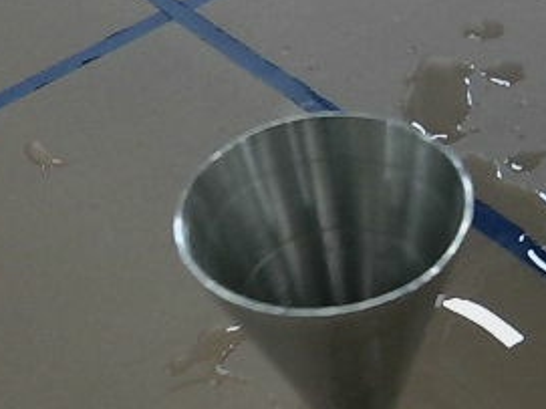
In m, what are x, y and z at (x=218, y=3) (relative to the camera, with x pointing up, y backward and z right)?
(0.087, -0.426, -0.023)

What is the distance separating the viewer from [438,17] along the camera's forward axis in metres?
0.395

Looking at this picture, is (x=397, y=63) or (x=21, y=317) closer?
(x=21, y=317)

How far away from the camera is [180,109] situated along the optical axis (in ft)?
1.226

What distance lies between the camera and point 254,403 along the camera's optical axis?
0.268 m

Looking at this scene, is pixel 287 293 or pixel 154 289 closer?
pixel 287 293

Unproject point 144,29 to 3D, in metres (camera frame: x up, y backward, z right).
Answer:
(0.074, -0.419, -0.055)

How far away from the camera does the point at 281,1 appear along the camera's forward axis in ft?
1.380

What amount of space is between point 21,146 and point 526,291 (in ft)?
0.664

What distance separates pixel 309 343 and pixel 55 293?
7.04 inches

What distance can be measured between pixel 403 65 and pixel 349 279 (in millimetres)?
215

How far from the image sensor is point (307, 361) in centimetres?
15.8

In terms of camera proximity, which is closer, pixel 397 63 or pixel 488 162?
pixel 488 162

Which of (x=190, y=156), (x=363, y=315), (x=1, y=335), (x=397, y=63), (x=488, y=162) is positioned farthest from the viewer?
(x=397, y=63)

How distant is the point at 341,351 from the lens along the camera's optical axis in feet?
0.502

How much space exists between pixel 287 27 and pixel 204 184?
10.08 inches

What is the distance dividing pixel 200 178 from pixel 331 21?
10.17 inches

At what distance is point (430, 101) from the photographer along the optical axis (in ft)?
1.166

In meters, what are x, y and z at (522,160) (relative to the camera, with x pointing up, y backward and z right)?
(0.015, -0.325, 0.087)

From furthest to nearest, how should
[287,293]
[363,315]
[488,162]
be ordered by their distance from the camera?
[488,162], [287,293], [363,315]

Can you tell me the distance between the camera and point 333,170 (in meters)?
0.167

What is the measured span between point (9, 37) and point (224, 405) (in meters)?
0.231

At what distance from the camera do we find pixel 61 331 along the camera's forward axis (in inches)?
11.81
